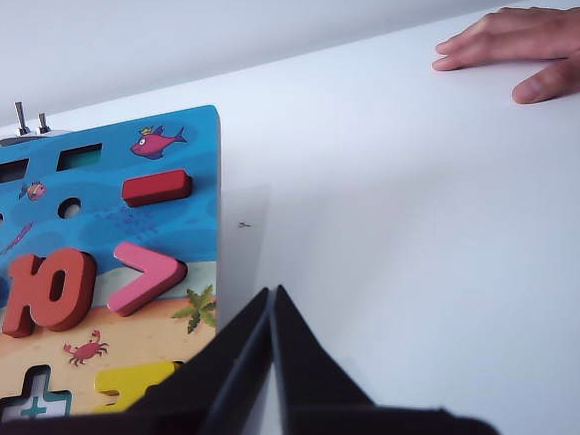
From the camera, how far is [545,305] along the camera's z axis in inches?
8.03

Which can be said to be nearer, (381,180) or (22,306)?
(22,306)

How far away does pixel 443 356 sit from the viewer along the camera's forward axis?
0.20m

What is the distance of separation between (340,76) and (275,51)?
149 millimetres

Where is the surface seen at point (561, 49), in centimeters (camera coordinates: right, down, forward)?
(21.3, -13.2, 35.3)

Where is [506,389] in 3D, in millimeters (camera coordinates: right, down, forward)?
(86, 69, 179)

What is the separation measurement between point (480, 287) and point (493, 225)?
0.05 meters

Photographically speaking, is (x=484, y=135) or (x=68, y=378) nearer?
(x=68, y=378)

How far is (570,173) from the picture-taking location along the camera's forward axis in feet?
0.88

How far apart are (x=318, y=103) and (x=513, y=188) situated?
0.20 meters

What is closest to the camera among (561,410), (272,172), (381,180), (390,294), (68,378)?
(561,410)

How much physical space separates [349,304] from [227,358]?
156 millimetres

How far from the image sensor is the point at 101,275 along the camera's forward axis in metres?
0.22

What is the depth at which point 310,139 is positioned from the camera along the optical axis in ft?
1.21

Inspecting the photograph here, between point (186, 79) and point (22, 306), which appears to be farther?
point (186, 79)

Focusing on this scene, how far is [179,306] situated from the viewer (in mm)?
202

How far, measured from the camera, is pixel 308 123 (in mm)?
390

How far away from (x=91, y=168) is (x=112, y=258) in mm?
62

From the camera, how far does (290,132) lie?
38.5 cm

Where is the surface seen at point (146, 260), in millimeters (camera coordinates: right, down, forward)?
(-66, 20, 209)

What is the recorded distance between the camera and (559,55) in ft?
1.18

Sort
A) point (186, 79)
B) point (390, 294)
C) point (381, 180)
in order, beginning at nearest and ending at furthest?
point (390, 294) < point (381, 180) < point (186, 79)
